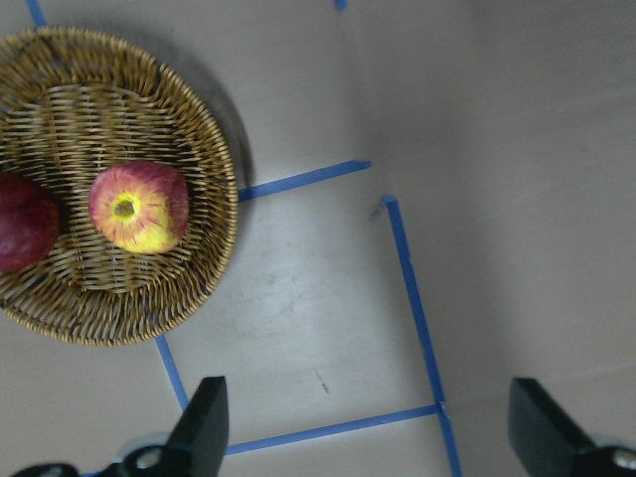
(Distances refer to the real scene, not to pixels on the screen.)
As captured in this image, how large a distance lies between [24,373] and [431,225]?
0.41 meters

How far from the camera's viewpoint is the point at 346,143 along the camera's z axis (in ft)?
1.25

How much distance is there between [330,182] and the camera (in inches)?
15.30

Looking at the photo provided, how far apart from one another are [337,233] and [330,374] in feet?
0.45

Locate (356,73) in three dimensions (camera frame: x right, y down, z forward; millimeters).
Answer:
(23, -130, 365)

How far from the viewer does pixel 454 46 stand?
1.169ft

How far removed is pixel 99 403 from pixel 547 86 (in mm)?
494

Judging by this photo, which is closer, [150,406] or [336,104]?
[336,104]

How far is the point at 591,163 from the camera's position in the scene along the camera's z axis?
0.38 metres

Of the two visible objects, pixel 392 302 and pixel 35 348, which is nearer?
pixel 392 302

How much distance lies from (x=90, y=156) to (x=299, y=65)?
18.8 cm

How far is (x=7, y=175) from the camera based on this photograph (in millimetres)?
364

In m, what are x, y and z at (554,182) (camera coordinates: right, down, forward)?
(0.187, -0.046, 0.381)

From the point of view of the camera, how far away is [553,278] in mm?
403

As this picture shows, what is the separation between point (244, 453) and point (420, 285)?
0.802 ft

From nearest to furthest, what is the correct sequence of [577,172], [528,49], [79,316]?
[528,49]
[577,172]
[79,316]

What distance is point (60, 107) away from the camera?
37.2 cm

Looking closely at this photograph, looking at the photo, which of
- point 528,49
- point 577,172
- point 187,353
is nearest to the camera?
point 528,49

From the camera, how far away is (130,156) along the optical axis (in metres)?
0.38

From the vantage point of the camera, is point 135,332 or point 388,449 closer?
point 135,332

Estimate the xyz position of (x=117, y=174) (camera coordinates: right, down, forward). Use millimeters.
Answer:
(-154, -47, 343)

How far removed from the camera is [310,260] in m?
0.41

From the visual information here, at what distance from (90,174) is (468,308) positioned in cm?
34.4
